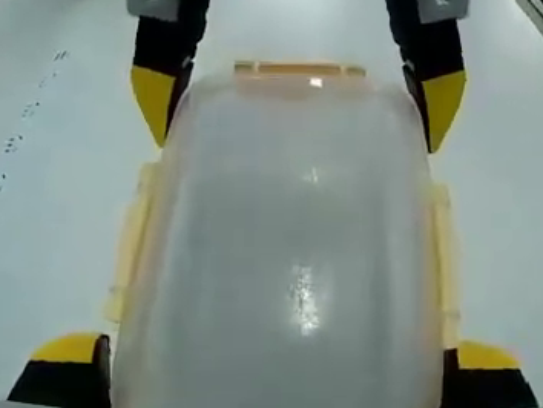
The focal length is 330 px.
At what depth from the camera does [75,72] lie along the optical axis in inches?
10.68

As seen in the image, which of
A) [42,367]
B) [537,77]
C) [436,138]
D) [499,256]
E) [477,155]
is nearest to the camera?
[42,367]

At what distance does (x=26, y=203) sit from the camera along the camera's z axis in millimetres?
206

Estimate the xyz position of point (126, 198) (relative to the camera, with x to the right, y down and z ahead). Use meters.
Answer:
(-0.095, -0.003, 0.198)

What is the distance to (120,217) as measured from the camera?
0.631ft

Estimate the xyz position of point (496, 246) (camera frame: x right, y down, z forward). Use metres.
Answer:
(0.137, 0.027, 0.163)

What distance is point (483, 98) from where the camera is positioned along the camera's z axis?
0.703 ft

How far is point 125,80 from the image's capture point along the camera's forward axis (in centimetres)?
25.3

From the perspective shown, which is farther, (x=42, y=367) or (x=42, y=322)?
(x=42, y=322)

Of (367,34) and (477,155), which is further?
(367,34)

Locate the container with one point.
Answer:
(283,272)

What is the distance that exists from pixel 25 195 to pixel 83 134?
7.2cm

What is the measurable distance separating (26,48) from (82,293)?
1.299ft

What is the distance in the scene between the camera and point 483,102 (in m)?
0.213

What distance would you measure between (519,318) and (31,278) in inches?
12.45

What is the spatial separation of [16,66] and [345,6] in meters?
0.425

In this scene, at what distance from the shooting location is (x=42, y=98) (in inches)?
10.31

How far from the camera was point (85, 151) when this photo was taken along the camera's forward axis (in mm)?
221
